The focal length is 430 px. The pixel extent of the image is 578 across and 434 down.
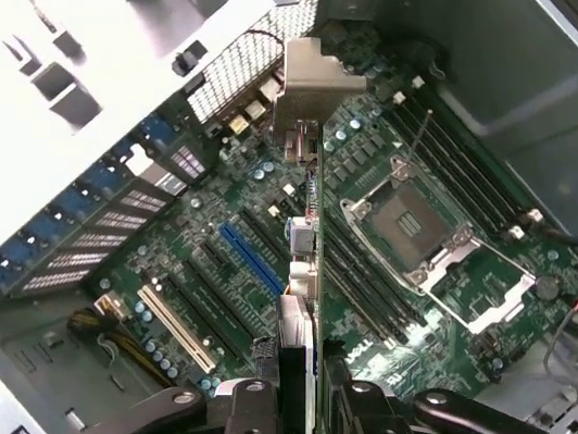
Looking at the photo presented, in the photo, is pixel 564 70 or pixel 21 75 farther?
pixel 21 75

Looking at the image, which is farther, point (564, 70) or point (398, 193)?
point (398, 193)

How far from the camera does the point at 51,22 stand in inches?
13.79

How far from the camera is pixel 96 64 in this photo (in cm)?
37.5

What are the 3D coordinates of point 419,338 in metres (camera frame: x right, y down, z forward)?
(0.108, 0.100, 0.352)

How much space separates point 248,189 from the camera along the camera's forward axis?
0.36 meters

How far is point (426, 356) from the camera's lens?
1.154ft

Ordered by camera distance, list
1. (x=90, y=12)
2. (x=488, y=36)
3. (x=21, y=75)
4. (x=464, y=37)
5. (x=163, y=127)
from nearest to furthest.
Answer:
1. (x=163, y=127)
2. (x=488, y=36)
3. (x=464, y=37)
4. (x=21, y=75)
5. (x=90, y=12)

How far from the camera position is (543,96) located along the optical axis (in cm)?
27.6

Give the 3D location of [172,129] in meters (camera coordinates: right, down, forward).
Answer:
(-0.068, -0.050, 0.246)

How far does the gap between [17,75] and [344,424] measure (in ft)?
1.34

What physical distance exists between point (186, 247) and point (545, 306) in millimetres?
304

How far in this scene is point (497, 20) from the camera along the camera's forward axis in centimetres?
25.8

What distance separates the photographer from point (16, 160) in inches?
14.39

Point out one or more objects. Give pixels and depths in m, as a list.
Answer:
- bracket (312, 84): 0.121 m
- CPU socket (417, 220): 0.358 m
- gpu (301, 324): 0.144 m

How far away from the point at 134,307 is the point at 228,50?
21.8 centimetres

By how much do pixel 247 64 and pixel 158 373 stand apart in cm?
24.6

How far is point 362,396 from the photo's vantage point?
4.12 inches
